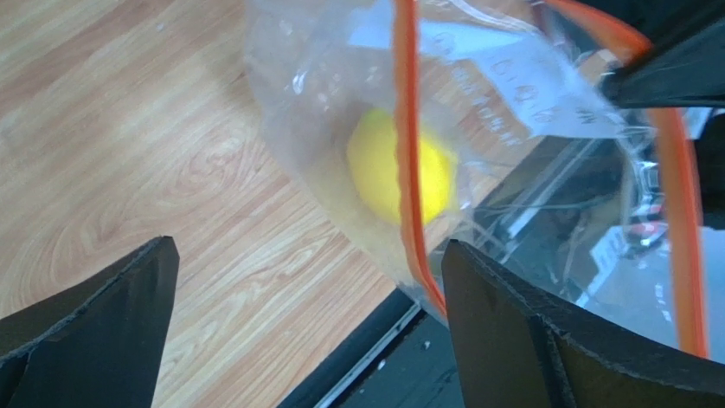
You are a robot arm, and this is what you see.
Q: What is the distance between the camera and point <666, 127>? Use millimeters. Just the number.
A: 208
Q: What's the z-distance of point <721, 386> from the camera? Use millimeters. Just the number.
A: 62
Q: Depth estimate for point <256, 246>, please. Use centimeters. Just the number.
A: 37.0
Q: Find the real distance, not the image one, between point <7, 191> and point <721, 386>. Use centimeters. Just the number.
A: 31.9
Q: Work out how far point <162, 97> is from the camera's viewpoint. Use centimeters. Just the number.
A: 32.2
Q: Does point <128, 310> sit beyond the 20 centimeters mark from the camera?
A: No.
